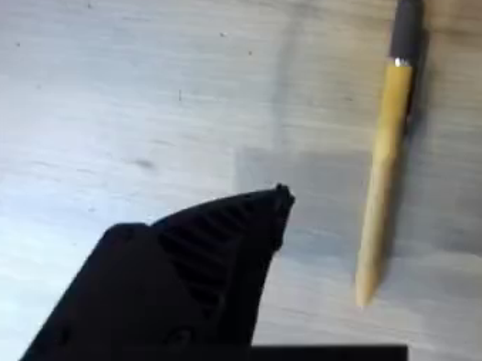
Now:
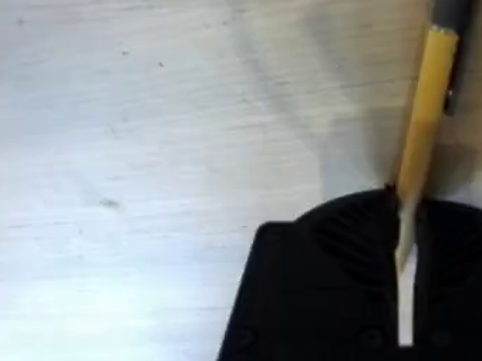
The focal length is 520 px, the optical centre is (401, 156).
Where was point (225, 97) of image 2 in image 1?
[294, 97]
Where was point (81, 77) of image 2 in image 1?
[174, 44]
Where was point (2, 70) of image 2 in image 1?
[104, 18]
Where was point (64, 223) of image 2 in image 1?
[91, 172]
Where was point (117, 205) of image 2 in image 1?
[153, 168]
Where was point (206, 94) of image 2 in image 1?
[279, 90]
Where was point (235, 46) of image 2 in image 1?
[321, 56]
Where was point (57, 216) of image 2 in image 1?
[88, 163]
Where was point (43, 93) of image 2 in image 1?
[132, 48]
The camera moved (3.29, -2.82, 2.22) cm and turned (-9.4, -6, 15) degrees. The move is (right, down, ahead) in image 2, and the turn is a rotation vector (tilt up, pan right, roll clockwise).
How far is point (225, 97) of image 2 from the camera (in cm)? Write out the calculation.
Same point in image 1: (294, 97)
Lens distortion: small
Without the rotation = (294, 97) rotated by (9.4, 6, -15) degrees = (324, 34)
Disparity in x = 324 − 225 = 99 px
Pixels from centre = 324 − 401 = -77 px
Depth = (focal length × move right − pixels from centre × move ahead) ÷ disparity = (520 × 3.29 − (-77) × 2.22) ÷ 99 = (1710.8 − (-170.94)) ÷ 99 = 1881.74 ÷ 99 = 19.0 cm
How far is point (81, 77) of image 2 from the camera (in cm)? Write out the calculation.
Same point in image 1: (174, 44)
Lens distortion: small
Without the rotation = (174, 44) rotated by (9.4, 6, -15) degrees = (196, 15)
Disparity in x = 196 − 81 = 115 px
Pixels from centre = 196 − 401 = -205 px
Depth = (focal length × move right − pixels from centre × move ahead) ÷ disparity = (520 × 3.29 − (-205) × 2.22) ÷ 115 = (1710.8 − (-455.1)) ÷ 115 = 2165.9 ÷ 115 = 18.8 cm
